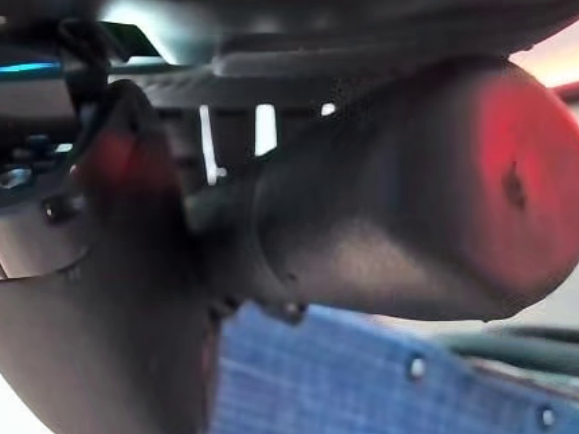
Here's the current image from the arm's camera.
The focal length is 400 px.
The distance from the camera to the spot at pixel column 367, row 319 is 10.6 in.
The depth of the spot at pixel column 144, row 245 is 2.5 in.
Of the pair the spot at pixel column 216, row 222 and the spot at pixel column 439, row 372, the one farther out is the spot at pixel column 439, row 372.
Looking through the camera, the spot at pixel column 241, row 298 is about 3.1 in away.
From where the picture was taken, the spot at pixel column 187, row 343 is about 3.0 in away.
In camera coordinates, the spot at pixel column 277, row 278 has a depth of 2.6 in.
